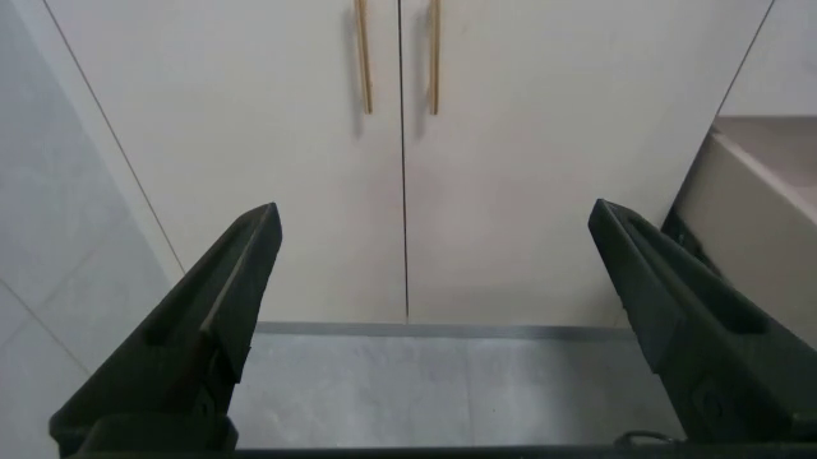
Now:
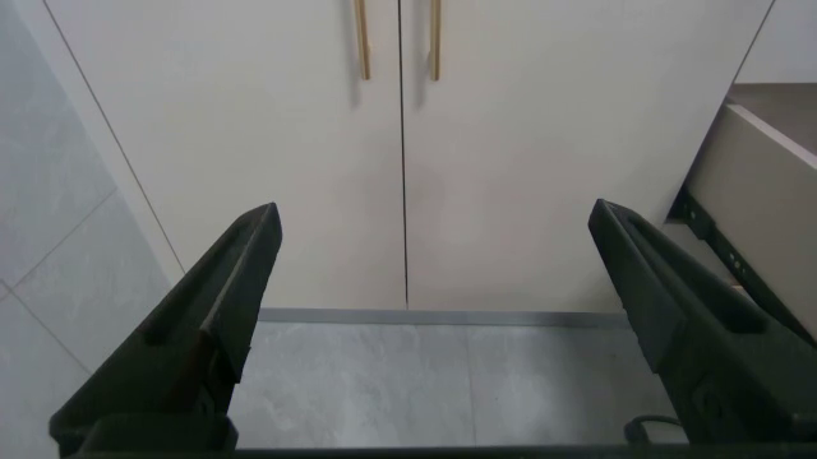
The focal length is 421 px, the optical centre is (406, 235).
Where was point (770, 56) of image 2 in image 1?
[751, 91]
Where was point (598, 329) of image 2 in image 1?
[593, 341]
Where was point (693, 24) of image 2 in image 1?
[678, 62]
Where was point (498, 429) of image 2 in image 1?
[496, 439]
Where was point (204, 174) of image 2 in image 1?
[213, 197]
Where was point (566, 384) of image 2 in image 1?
[561, 395]
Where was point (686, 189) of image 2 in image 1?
[675, 212]
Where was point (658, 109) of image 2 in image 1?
[646, 138]
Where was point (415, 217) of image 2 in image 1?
[415, 237]
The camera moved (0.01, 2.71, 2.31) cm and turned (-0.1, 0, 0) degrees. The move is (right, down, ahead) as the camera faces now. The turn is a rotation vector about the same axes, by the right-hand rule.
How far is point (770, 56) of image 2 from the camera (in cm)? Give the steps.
In image 1: (751, 91)
Lens distortion: small
Without the rotation = (751, 91) rotated by (0.1, 0, 0) degrees = (751, 90)
Disparity in y = 90 - 56 = 34 px
Pixels from centre = 90 - 235 = -145 px
Depth = (focal length * move down - pixels from centre * move ahead) / disparity = (421 * 2.71 - (-145) * 2.31) / 34 = (1140.91 - (-334.95)) / 34 = 1475.86 / 34 = 43.4 cm
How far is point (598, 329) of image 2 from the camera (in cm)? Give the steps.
In image 1: (593, 341)
Lens distortion: small
Without the rotation = (593, 341) rotated by (0.1, 0, 0) degrees = (593, 340)
Disparity in y = 340 - 329 = 11 px
Pixels from centre = 340 - 235 = 105 px
Depth = (focal length * move down - pixels from centre * move ahead) / disparity = (421 * 2.71 - 105 * 2.31) / 11 = (1140.91 - 242.55) / 11 = 898.36 / 11 = 81.7 cm
